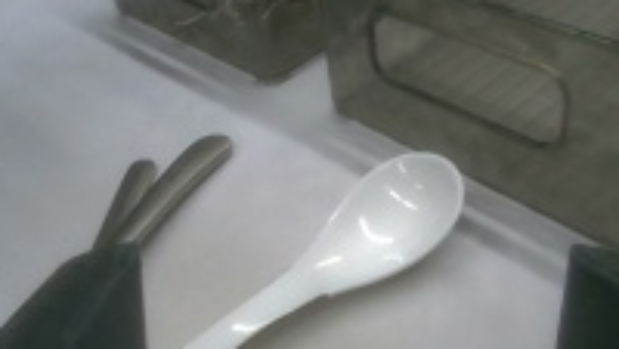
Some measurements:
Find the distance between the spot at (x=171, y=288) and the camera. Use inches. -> Approx. 9.6 inches
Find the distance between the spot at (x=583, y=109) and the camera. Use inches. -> Approx. 8.2 inches
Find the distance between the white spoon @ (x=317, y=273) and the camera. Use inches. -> Approx. 9.0 inches
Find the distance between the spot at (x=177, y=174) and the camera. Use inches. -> Approx. 11.3 inches
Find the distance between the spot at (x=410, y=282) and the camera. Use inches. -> Approx. 9.2 inches
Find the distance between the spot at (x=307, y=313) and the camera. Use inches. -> Approx. 9.0 inches
